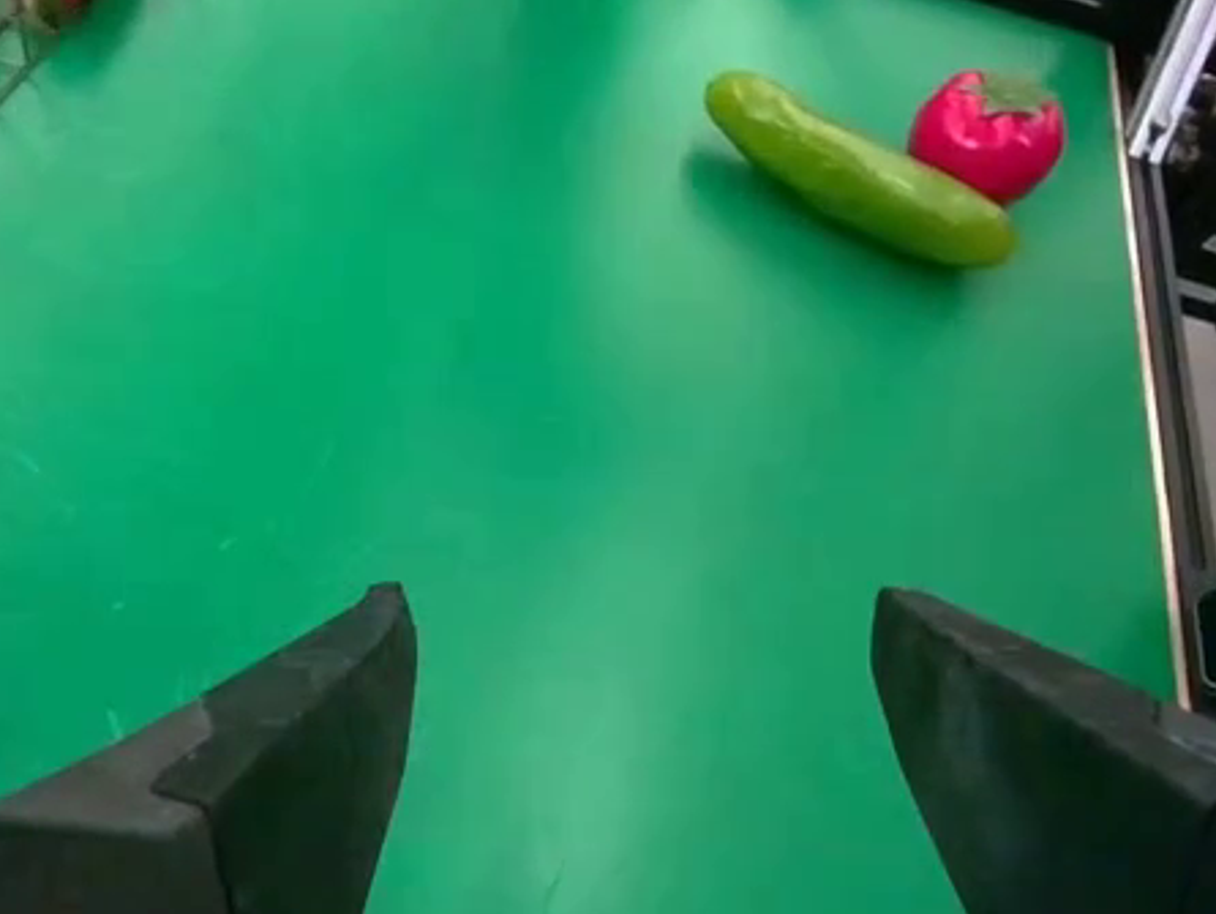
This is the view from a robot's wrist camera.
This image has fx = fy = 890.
Question: Does the red fruit at pixel 988,124 span more than 30 mm in width? True or false?
Answer: true

Question: How must the green fruit at pixel 862,184 translate in the camera frame (left/right, up/down, forward/back) to arrive where the red fruit at pixel 988,124 is?
Answer: right by 58 mm, up by 28 mm and back by 0 mm

